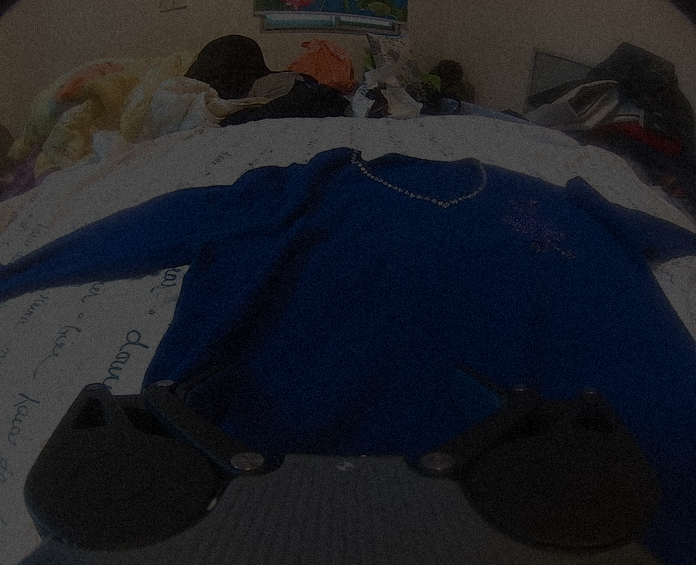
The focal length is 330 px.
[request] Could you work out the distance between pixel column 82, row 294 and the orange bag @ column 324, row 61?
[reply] 144.6 cm
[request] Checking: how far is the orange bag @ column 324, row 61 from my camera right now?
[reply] 118.7 cm
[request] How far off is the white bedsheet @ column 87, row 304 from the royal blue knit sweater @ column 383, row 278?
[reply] 21.0 cm
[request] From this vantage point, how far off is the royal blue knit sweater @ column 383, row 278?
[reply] 19.6 cm
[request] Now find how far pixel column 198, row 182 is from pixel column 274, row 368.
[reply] 28.4 cm
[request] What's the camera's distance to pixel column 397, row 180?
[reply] 32.5 cm
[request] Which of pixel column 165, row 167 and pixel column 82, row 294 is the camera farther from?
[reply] pixel column 165, row 167
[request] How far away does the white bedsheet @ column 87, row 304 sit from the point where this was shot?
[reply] 18.0 cm
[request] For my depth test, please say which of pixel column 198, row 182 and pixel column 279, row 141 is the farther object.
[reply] pixel column 279, row 141
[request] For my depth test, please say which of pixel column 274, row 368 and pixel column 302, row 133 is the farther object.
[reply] pixel column 302, row 133
